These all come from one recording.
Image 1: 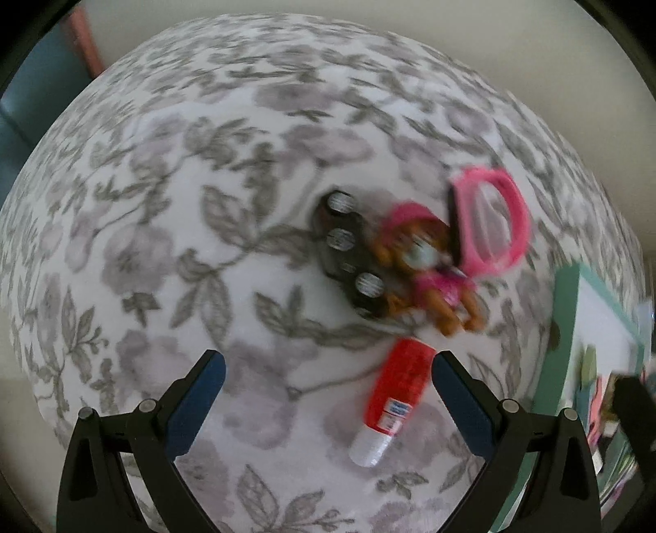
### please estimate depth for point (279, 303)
Point (279, 303) sits about 14.1 cm away.

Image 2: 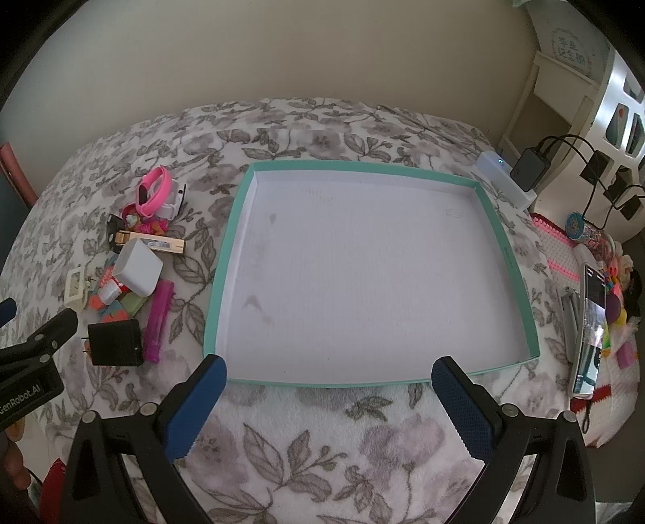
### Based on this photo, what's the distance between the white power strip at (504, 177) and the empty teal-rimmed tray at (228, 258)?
That's roughly 40.7 cm.

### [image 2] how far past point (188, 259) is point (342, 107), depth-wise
Roughly 16.3 cm.

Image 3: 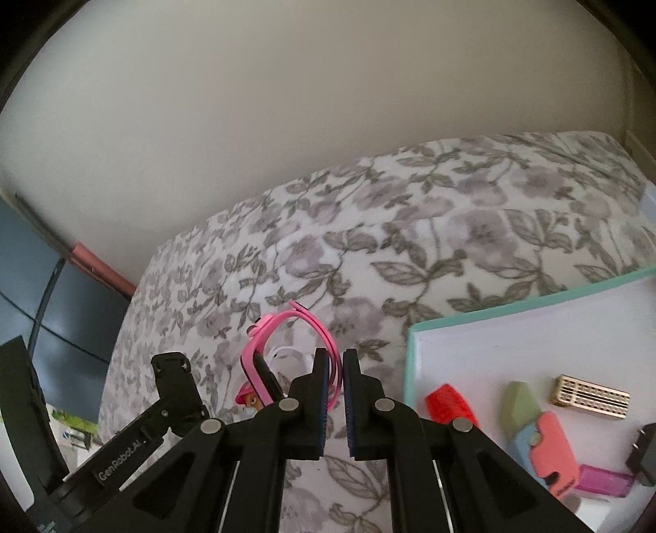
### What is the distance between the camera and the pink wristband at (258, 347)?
Roughly 13.4 cm from the viewpoint.

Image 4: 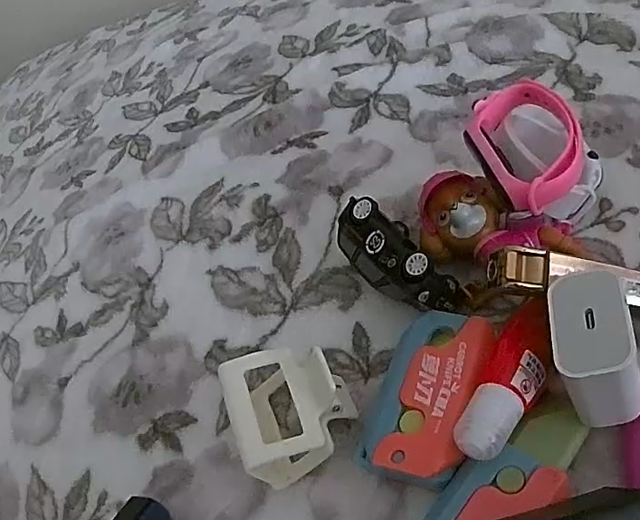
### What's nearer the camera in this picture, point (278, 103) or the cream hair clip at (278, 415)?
The cream hair clip at (278, 415) is nearer.

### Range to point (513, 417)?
About 18.2 cm from the camera.

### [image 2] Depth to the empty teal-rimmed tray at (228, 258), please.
Roughly 20.7 cm.

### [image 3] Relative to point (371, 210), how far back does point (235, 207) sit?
My estimate is 21.8 cm.

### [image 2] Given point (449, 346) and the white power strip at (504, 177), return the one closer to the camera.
Point (449, 346) is the nearer one.

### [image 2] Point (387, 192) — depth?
27.8 cm or so.

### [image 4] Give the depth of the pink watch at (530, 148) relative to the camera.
Around 23.7 cm.

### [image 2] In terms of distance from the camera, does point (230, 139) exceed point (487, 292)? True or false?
True

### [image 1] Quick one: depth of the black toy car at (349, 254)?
Close to 11.9 cm.

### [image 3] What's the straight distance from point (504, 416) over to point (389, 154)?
~37.8 cm

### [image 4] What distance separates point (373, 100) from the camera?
36.1 cm, roughly.

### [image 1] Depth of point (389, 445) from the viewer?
About 12.4 cm from the camera.

